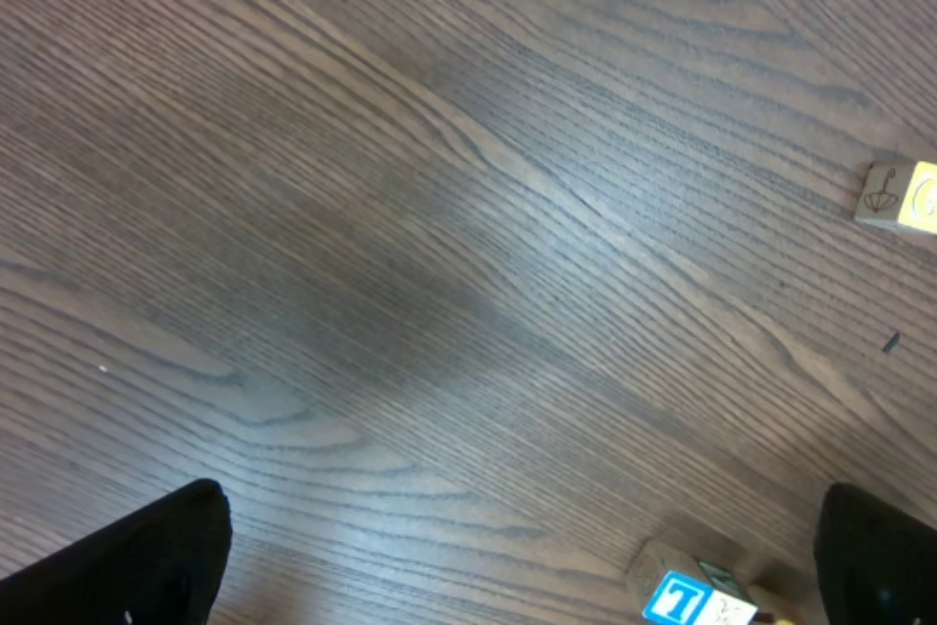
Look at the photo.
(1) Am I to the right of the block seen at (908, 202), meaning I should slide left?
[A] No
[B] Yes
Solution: [A] No
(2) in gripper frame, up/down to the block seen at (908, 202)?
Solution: Up by 0.3 centimetres.
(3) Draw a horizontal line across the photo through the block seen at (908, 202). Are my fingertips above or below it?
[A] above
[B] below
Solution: [B] below
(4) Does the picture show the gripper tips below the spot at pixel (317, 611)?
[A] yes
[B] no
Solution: [B] no
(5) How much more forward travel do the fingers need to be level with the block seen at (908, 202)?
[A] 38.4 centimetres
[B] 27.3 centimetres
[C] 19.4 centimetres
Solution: [C] 19.4 centimetres
